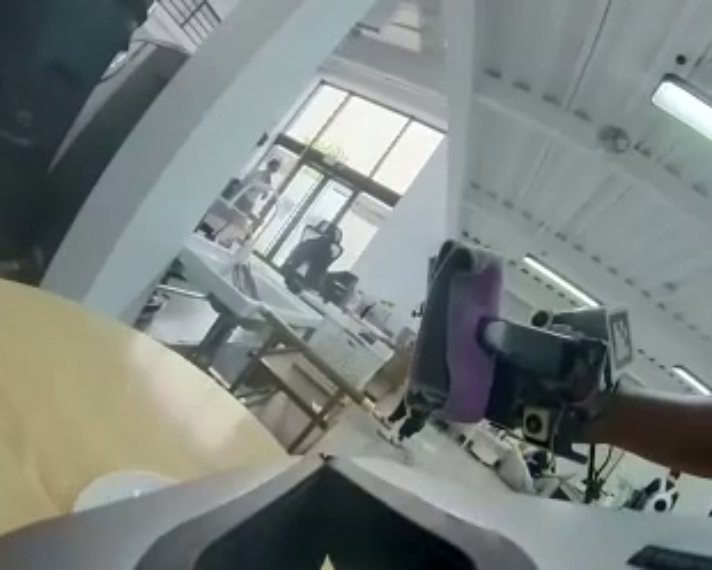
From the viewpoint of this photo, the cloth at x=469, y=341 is 25.0cm away.
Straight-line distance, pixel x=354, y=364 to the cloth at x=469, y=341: 83.5cm.
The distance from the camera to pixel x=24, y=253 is 79.0cm.
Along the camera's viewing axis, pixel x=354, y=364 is 105.5cm out.
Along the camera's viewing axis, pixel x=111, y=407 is 28.4cm out.
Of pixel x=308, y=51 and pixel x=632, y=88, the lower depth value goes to pixel x=308, y=51.
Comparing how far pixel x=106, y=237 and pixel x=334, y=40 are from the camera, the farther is pixel x=334, y=40.
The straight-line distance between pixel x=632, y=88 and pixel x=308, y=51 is 176.2cm.
